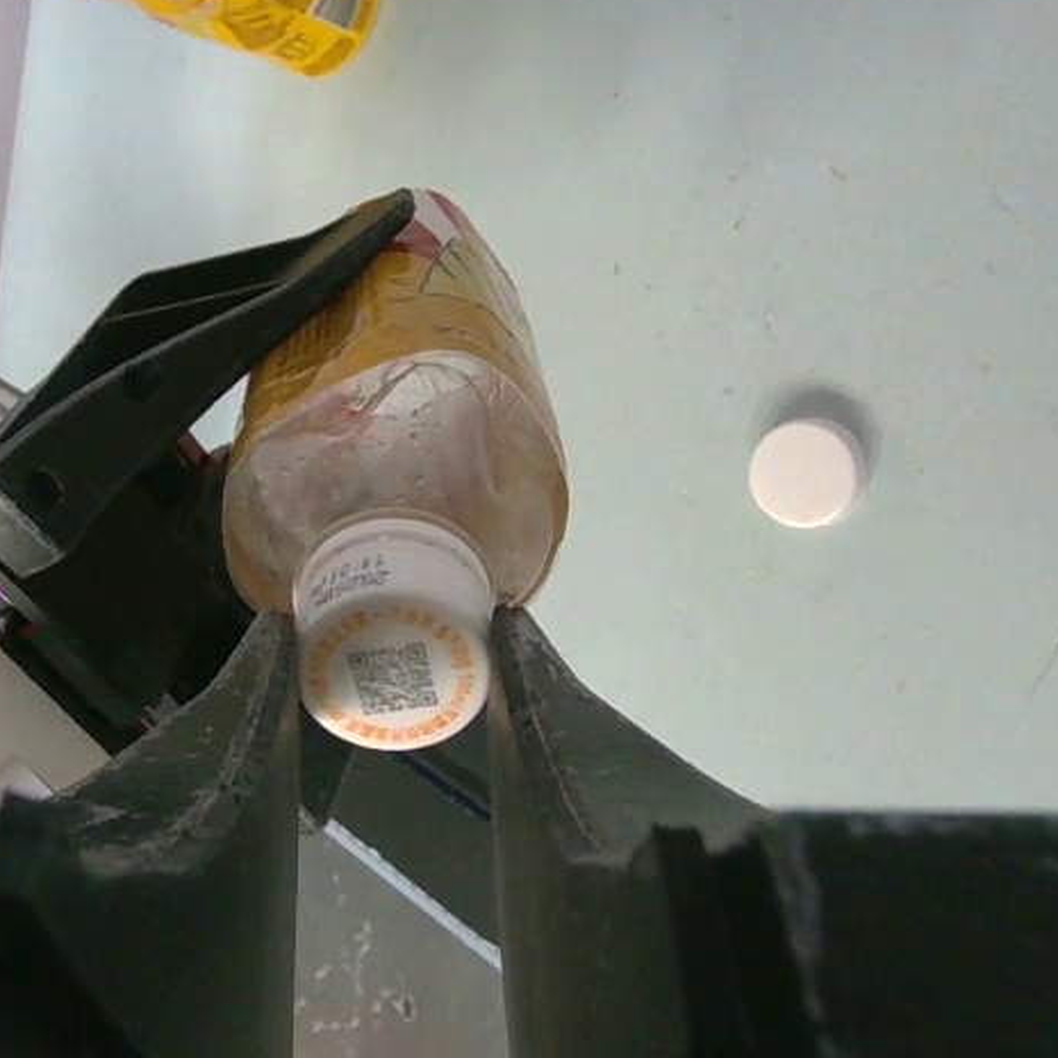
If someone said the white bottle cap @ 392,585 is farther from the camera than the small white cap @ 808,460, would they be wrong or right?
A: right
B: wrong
B

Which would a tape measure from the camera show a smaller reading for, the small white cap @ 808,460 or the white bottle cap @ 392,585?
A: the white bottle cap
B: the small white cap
A

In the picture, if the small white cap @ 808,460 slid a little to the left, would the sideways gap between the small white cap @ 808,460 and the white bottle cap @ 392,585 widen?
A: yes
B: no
B

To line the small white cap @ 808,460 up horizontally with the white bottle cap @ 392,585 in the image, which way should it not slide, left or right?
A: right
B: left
A

